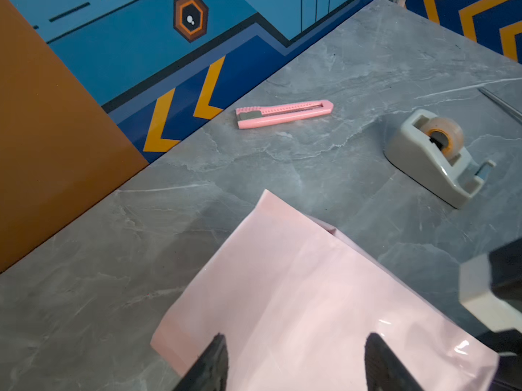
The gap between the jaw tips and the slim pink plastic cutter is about 31.4cm.
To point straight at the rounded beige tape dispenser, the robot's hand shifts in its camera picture up.
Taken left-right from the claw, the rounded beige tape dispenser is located 16.6cm to the right.
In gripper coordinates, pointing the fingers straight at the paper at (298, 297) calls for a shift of 0.2cm to the right and 4.9cm down.
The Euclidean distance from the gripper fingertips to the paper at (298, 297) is 8.8cm.
